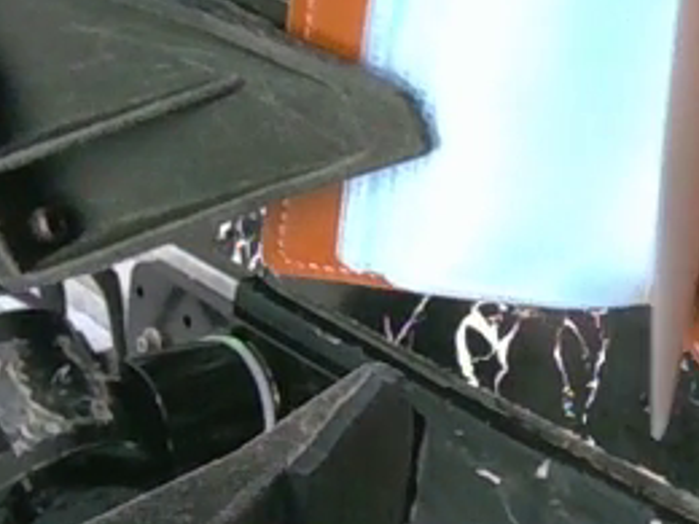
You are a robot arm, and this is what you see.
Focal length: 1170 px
- Depth to pixel (291, 374), please.
A. 14.7 inches B. 20.7 inches
- B.
- Which is the more faraway one, pixel (213, 245) or pixel (466, 493)?
A. pixel (466, 493) B. pixel (213, 245)
- B.
- How far away from the viewer does pixel (681, 216) sit?
A. 42.7 inches B. 7.6 inches C. 24.0 inches D. 13.5 inches
- B.
- From this vantage point, how far off is pixel (71, 103)?
A. 5.1 inches B. 9.0 inches C. 15.9 inches
- B.
- Between pixel (291, 374) and pixel (213, 245), how far is it?
A. 1.7 inches B. 0.9 inches C. 3.1 inches
- C.
- Depth to pixel (25, 197), please.
A. 9.2 inches B. 4.3 inches
- A.
- What's the depth to pixel (213, 420)?
A. 19.8 inches B. 33.9 inches
- A.
- What's the as-the-crow-flies distance from pixel (71, 103) to pixel (466, 493)?
A. 10.8 inches B. 5.0 inches
- A.
